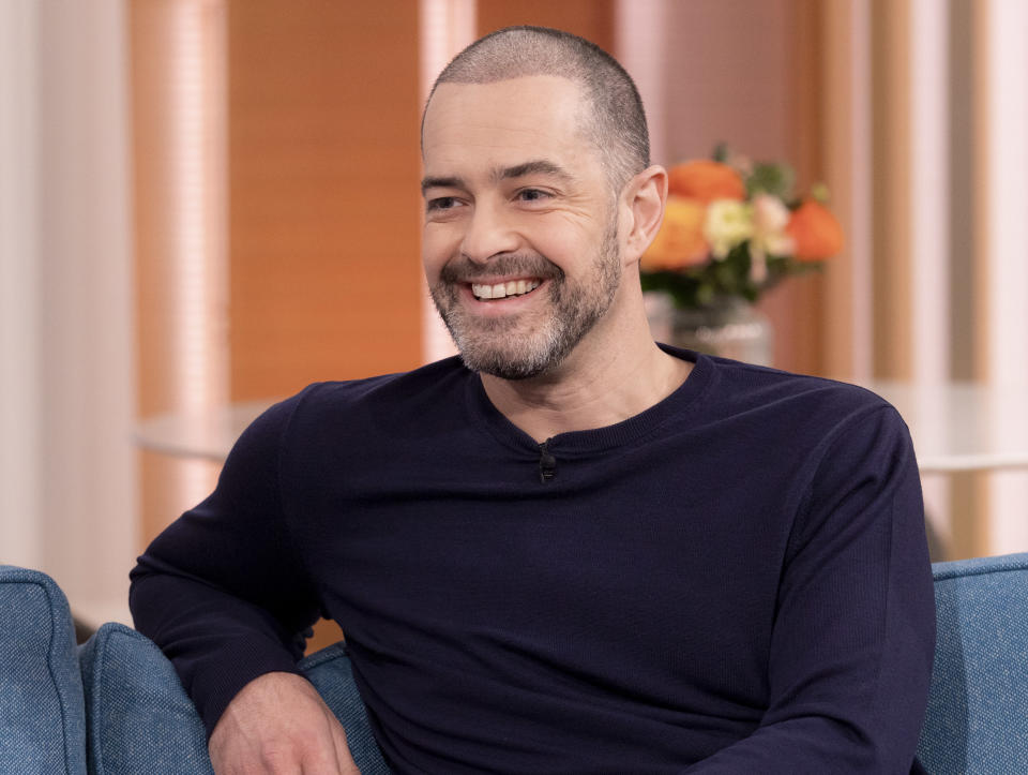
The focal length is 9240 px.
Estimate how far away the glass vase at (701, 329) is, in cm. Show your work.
Opposite edges: (646, 310), (773, 338)
True size ≈ 9.5 cm
Size in the image = √((773 − 646)² + (338 − 310)²) = 130 px
Distance = focal length × true size ÷ size in the image = 9240 × 9.5 ÷ 130 = 675.2 cm
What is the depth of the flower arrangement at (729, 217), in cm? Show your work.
Opposite edges: (650, 244), (842, 244)
True size ≈ 14.0 cm
Size in the image = 842 − 650 = 192 px
Distance = focal length × true size ÷ size in the image = 9240 × 14.0 ÷ 192 = 673.8 cm
